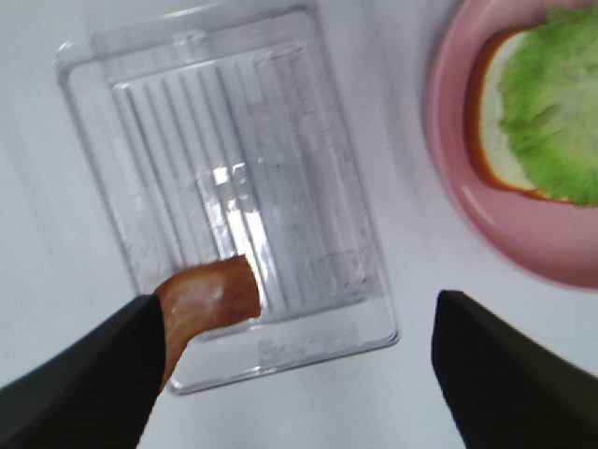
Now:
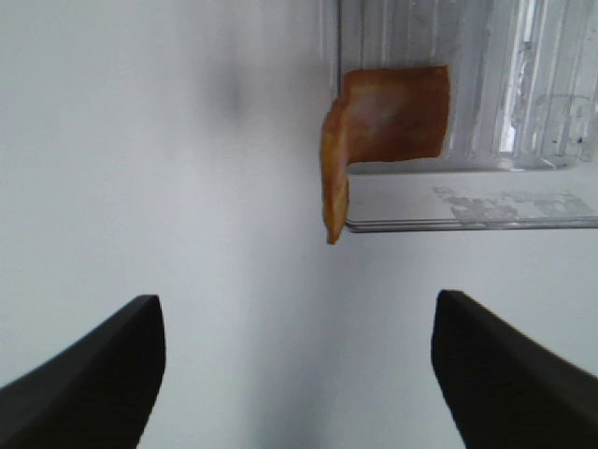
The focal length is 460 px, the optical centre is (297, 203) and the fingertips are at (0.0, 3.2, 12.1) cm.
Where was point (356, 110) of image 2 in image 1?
[190, 298]
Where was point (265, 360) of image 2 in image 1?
out of view
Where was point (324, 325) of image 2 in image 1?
out of view
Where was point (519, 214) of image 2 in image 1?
[306, 354]
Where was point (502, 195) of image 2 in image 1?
[304, 337]
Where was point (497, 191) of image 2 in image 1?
[304, 334]
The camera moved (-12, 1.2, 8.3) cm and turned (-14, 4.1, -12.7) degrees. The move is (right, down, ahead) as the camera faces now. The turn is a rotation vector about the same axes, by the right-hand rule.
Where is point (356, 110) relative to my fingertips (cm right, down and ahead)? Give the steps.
In image 1: (190, 298)
Lens distortion: small
With the camera's turn undone = (190, 298) rotated by (14, -4.1, 12.7) degrees = (150, 156)
Shift in x = 150 - 356 = -206 px
Pixels from centre = 150 - 297 = -147 px
Depth = (focal length * move right - pixels from centre * move ahead) / shift = (460 * (-12) - (-147) * 8.3) / (-206) = (-5520 - (-1220.1)) / (-206) = -4299.9 / (-206) = 20.9 cm
Right of the camera = (x - centre x) * depth / focal length = (356 - 297) * 20.9 / 460 = 2.7 cm
Down from the camera = (y - centre y) * depth / focal length = (110 - 203) * 20.9 / 460 = -4.2 cm
Offset = (right, down, depth) - fingertips = (2.7, -4.2, 20.9) - (0.0, 3.2, 12.1) = (2.7, -7.4, 8.8) cm
Between the fingers? no
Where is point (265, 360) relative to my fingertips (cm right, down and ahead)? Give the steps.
In image 1: out of view, so can't triangulate
Estimated depth ≈ 27.4 cm
Right of the camera = (x - centre x) * depth / focal length = (265 - 297) * 27.4 / 460 = -1.9 cm
Down from the camera = (y - centre y) * depth / focal length = (360 - 203) * 27.4 / 460 = 9.4 cm
Offset = (right, down, depth) - fingertips = (-1.9, 9.4, 27.4) - (0.0, 3.2, 12.1) = (-1.9, 6.2, 15.3) cm
Between the fingers? no
